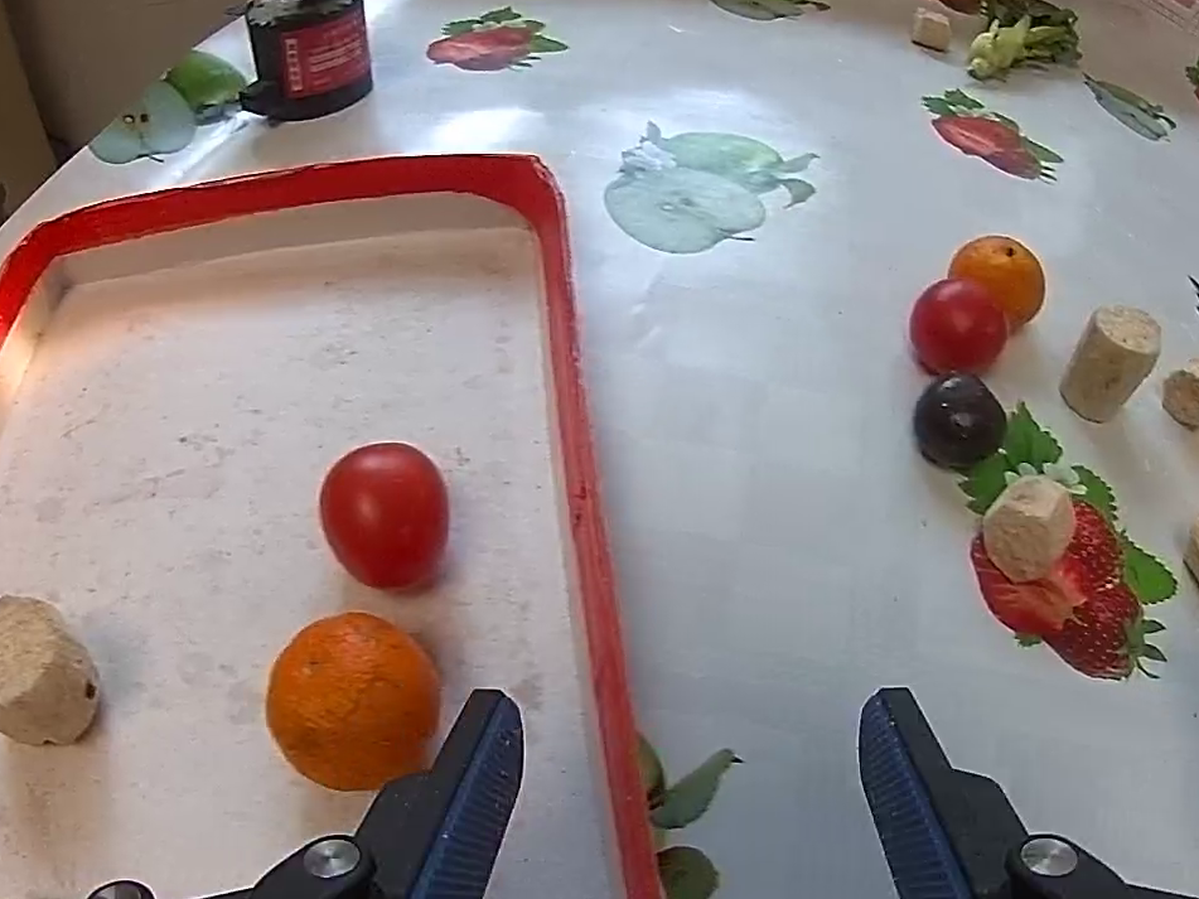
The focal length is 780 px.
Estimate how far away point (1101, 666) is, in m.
0.191
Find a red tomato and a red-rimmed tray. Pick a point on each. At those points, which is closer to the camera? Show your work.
Red tomato: pixel (381, 494), depth ≈ 16.1 cm
Red-rimmed tray: pixel (269, 324), depth ≈ 21.9 cm
Depths: 16.1 < 21.9
Closer: red tomato
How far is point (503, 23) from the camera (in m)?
0.371
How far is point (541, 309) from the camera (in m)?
0.237
